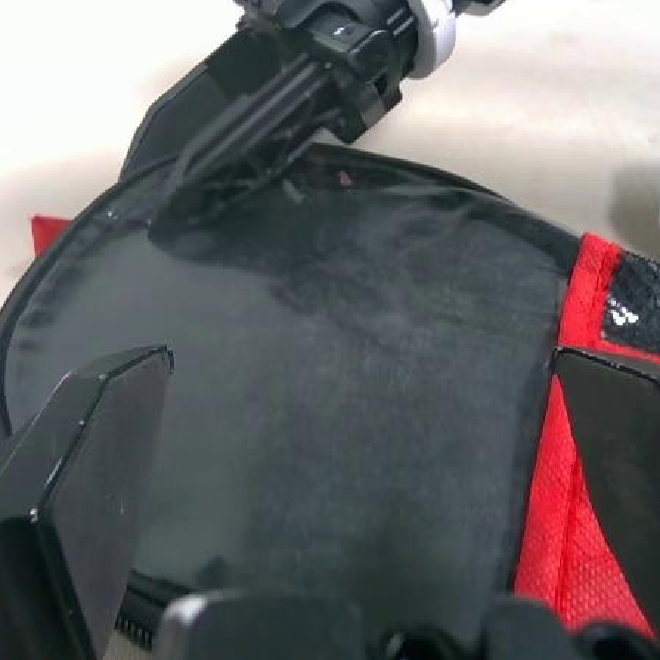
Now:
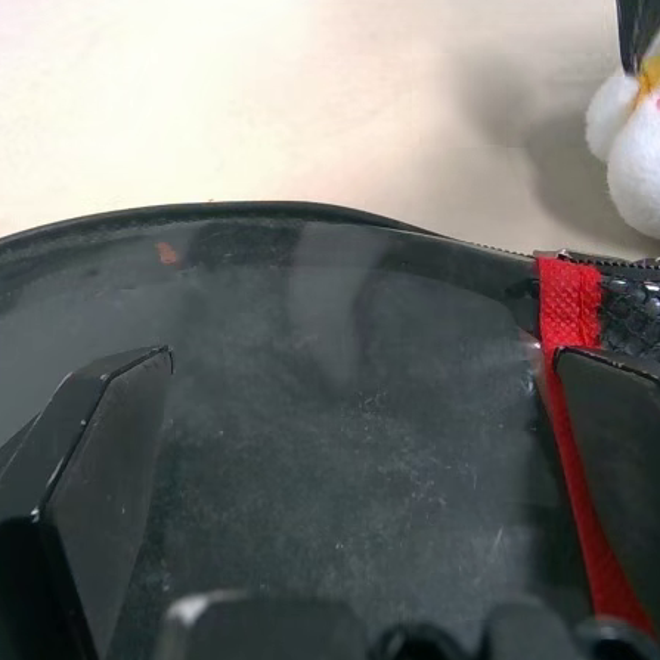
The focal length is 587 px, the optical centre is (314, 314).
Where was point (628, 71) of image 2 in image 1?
out of view
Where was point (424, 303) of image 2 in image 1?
[500, 244]
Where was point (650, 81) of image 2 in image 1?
out of view
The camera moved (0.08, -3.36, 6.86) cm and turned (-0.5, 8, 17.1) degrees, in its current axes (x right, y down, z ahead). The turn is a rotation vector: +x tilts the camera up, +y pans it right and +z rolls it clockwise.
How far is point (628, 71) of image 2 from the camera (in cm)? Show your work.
In image 1: out of view, so can't triangulate
Depth ≈ 14.6 cm
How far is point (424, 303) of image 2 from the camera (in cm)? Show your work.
In image 1: (500, 244)
Lens distortion: small
Corrected for the turn = (500, 244) rotated by (0.5, -8, -17.1) degrees = (386, 203)
Shift in y = 203 - 303 = -100 px
Pixels from centre = 203 - 314 = -111 px
Depth = (focal length · move down - pixels from centre · move ahead) / shift = (587 · (-3.36) - (-111) · 6.86) / (-100) = (-1972.32 - (-761.46)) / (-100) = -1210.86 / (-100) = 12.1 cm
